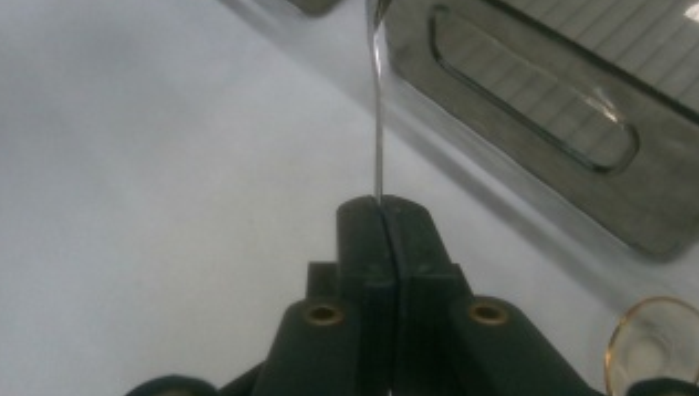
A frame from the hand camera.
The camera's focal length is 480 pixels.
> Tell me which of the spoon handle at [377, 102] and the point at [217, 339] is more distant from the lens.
the spoon handle at [377, 102]
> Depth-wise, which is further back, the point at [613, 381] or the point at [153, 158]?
the point at [153, 158]
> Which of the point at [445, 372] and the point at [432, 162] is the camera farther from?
the point at [432, 162]
